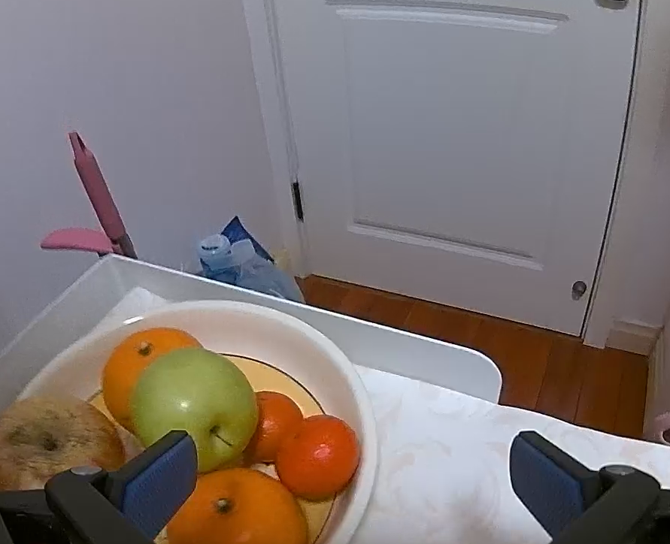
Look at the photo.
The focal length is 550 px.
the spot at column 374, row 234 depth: 142.5 cm
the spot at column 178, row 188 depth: 112.7 cm
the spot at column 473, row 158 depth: 117.2 cm
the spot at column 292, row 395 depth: 29.8 cm
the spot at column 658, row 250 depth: 108.4 cm
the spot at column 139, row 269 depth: 36.6 cm
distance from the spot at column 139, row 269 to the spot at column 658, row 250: 110.7 cm
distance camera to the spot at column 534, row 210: 118.0 cm
